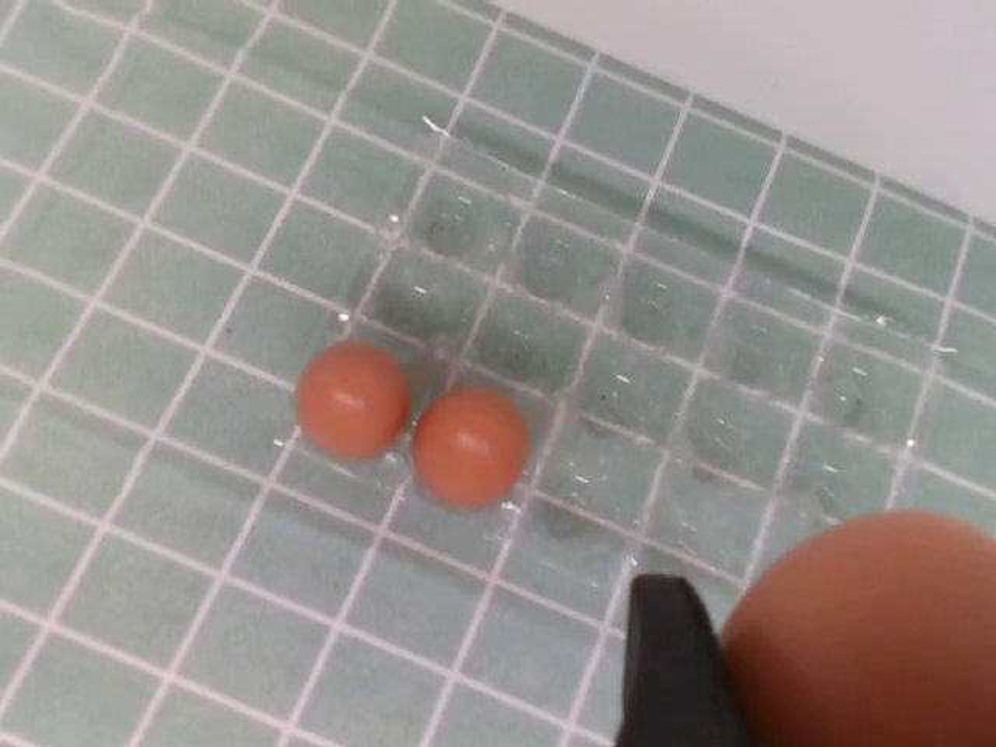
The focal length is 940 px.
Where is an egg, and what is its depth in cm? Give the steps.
Pixel: (354, 397)
Edges: (353, 341), (353, 456)
Apparent size = 456 − 341 = 115 px
True size ≈ 4.2 cm
Depth = focal length × true size / apparent size = 940 × 4.2 / 115 = 34.3 cm
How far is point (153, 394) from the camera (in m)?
0.376
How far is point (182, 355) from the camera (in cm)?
38.2
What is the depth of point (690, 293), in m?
0.421
